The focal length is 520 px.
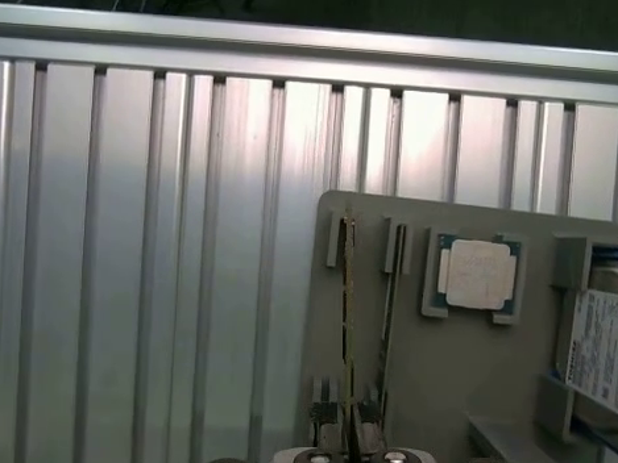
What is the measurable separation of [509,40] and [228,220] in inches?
42.31

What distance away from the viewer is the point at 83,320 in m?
0.350

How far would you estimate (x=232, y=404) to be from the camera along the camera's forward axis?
0.348 m

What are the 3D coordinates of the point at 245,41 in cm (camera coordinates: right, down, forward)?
(-4.2, -12.7, 35.3)

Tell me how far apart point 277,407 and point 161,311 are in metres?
0.102

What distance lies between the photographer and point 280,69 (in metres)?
0.356

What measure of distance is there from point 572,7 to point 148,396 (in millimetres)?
1282

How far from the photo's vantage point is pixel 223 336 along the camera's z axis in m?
0.349

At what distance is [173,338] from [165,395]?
3.9 centimetres

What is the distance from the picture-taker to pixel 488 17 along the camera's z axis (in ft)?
3.916

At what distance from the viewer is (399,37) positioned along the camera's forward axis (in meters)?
0.355

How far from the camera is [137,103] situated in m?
0.354

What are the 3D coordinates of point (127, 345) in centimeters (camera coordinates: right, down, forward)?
(-12.3, 7.7, 34.9)

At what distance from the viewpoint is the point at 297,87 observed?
0.354 meters

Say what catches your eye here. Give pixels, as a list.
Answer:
- ram (348, 313)
